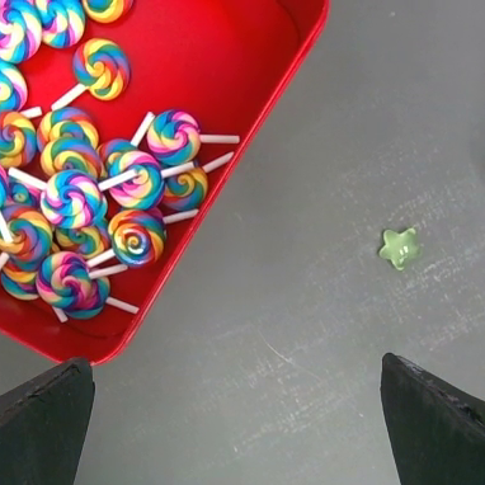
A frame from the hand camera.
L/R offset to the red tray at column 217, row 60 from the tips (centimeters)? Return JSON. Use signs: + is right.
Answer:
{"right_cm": -0.9}
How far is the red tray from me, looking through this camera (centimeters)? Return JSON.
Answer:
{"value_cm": 23.3}
